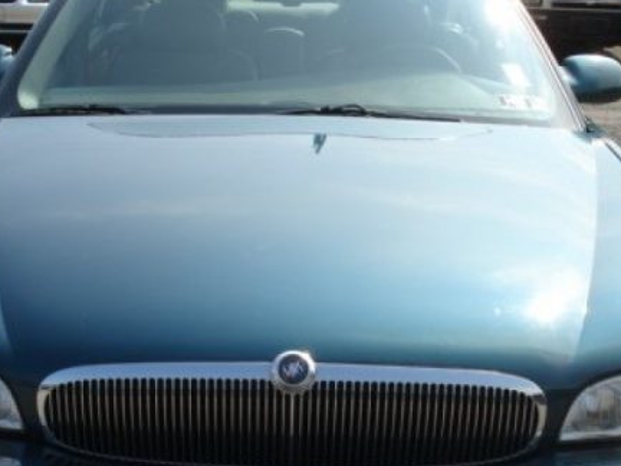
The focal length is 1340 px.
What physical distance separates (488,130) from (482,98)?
251 mm

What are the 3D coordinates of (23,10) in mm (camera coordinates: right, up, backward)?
(-3146, 2435, -14700)

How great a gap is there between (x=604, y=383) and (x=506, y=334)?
223mm

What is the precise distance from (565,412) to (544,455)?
3.8 inches

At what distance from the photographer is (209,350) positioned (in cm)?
262

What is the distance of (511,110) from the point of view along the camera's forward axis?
4.05 m

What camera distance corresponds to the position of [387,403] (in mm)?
2606

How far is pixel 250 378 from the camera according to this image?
2585 mm

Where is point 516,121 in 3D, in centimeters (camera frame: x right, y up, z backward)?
(61, 33, -399)

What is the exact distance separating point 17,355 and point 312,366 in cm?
59

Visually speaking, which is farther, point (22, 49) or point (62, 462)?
point (22, 49)

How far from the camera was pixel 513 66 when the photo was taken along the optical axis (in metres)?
4.25

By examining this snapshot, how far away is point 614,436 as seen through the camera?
8.90 ft

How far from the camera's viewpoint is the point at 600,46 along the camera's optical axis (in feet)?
52.0

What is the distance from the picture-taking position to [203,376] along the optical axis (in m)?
2.59

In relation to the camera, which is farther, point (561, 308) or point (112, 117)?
point (112, 117)

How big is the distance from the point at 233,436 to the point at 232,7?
6.91 ft

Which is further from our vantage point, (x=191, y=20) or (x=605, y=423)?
(x=191, y=20)

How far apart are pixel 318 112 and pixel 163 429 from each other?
1573 mm

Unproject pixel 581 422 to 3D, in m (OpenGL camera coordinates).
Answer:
(0.54, -0.38, -2.69)

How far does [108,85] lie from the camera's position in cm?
409
